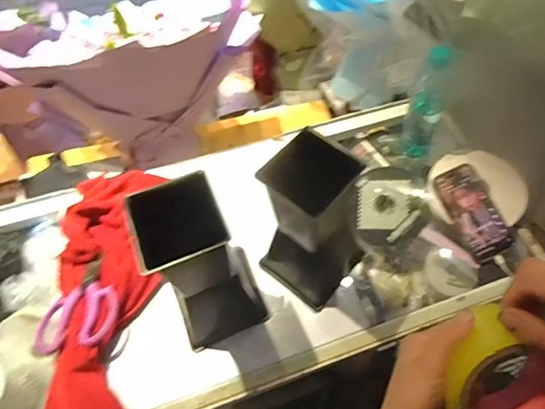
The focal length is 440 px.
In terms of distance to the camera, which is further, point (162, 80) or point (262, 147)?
point (162, 80)

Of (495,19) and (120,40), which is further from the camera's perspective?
(120,40)

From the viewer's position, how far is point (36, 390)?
0.772 metres

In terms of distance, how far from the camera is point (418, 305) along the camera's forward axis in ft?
2.518

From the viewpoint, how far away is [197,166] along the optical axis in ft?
2.643

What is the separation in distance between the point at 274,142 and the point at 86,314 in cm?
38.9

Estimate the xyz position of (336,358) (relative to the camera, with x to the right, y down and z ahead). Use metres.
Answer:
(0.089, 0.208, 0.601)

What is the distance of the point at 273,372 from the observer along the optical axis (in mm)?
591

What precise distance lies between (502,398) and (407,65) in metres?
0.778

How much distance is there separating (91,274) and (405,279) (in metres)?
0.520

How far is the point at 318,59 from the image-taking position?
153.4 centimetres

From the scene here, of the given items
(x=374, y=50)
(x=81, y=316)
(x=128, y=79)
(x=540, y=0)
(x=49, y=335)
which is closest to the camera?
(x=540, y=0)

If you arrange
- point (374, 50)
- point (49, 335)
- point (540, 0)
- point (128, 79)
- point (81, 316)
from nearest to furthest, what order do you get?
point (540, 0), point (81, 316), point (49, 335), point (128, 79), point (374, 50)

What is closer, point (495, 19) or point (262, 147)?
point (495, 19)

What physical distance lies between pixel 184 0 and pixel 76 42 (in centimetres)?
56.4

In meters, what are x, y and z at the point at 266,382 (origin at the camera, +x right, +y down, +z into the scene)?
(-0.004, 0.230, 0.589)

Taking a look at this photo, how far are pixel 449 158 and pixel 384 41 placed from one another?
1.498 feet

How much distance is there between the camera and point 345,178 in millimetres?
479

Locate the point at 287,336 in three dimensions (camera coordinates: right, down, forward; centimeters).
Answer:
(2.4, 18.2, 62.2)

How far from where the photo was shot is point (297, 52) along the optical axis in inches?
62.29

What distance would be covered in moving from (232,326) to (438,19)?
51.1 centimetres

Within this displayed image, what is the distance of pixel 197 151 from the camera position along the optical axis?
4.248ft

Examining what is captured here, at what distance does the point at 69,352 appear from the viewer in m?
0.603
